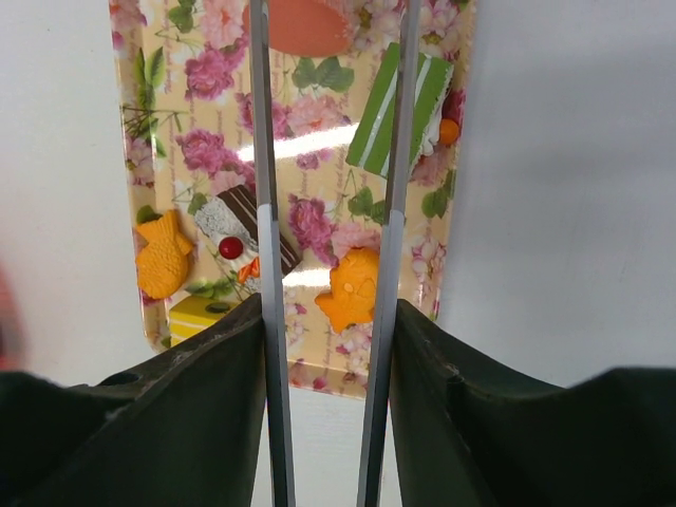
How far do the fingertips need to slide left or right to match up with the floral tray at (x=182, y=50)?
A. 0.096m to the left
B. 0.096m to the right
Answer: A
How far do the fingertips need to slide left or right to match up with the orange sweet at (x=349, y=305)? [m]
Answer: 0.011m to the right
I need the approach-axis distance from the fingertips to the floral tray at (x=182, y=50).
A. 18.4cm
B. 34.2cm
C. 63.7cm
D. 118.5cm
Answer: A
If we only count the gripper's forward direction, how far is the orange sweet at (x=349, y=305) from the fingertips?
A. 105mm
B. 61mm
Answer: B
